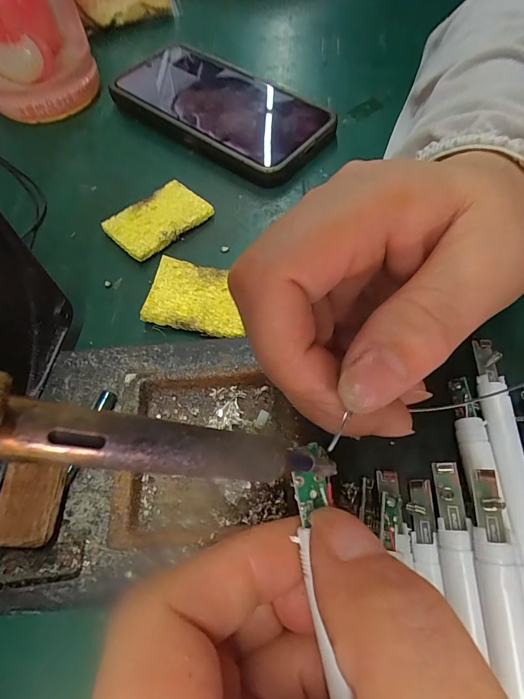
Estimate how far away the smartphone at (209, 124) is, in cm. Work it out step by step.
Edges: (132, 67), (312, 158)
Actual span parallel to the image plane ≈ 14.0 cm
Span in the image = √((312 - 132)² + (158 - 67)²) = 202 px
Focal length ≈ 390 px
Depth = focal length × actual span / span in the image = 390 × 14.0 / 202 = 27.0 cm
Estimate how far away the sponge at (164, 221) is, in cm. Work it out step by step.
Edges: (118, 246), (200, 196)
Actual span parallel to the image plane ≈ 5.6 cm
Span in the image = √((200 - 118)² + (246 - 196)²) = 96 px
Depth = focal length × actual span / span in the image = 390 × 5.6 / 96 = 22.8 cm
